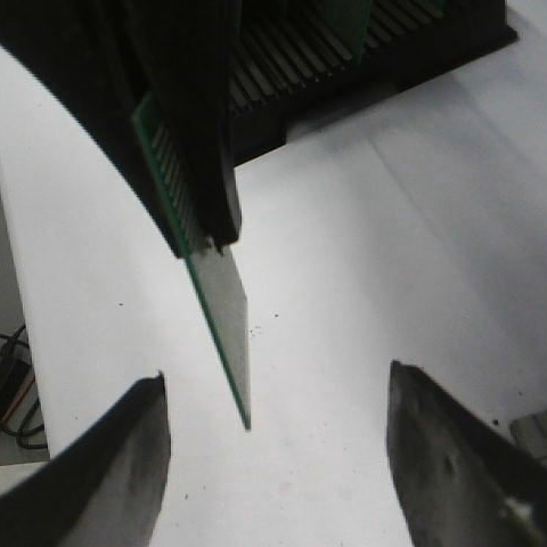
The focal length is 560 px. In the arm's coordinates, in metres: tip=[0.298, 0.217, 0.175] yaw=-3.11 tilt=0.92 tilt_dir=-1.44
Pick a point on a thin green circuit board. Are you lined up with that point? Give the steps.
Thin green circuit board: at (213, 270)
Spot straight below the gripper: (328, 520)
Offset right in the image ≈ -0.017 m
Offset up in the image ≈ 0.039 m
Image right, in the arm's axes = (cos(yaw), sin(yaw)) = (cos(-3.11), sin(-3.11)) = (-1.000, -0.032)
Image up, in the arm's axes = (-sin(yaw), cos(yaw)) = (0.032, -1.000)
Move = offset right × image right + offset up × image up = -0.017 × (-1.000, -0.032) + 0.039 × (0.032, -1.000) = (0.018, -0.038) m
Goal = tip + move = (0.298, 0.217) + (0.018, -0.038) = (0.316, 0.179) m
Length of the move = √(0.018² + (-0.038)²) = 0.042 m
Lined up (within 0.02 m)? 0.042 ≥ 0.02, so no
